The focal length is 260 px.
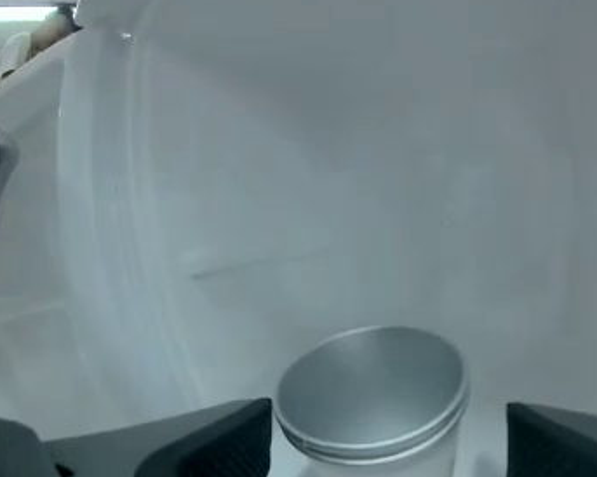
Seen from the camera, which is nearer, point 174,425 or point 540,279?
point 174,425

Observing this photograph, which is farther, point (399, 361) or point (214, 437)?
point (399, 361)

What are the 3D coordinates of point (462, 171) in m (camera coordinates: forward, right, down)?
(0.198, 0.137, -0.064)

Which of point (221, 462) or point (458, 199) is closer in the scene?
point (221, 462)

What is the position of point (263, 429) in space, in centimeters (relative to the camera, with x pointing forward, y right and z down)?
(7.1, -1.4, 5.8)

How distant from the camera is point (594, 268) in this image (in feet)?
0.461

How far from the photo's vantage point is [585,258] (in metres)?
0.145

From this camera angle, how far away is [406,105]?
218 millimetres

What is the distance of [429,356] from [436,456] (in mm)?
37

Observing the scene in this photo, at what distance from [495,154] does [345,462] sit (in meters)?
0.246

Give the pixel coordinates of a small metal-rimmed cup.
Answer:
(371, 423)

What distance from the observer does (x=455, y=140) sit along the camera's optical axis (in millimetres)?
199

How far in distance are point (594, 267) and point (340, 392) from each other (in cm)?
26.2

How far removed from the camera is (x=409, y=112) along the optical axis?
215 millimetres

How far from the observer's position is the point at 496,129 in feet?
0.597

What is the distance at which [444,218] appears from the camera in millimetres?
206

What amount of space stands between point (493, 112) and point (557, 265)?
0.509 ft

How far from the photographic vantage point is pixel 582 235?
0.148 m
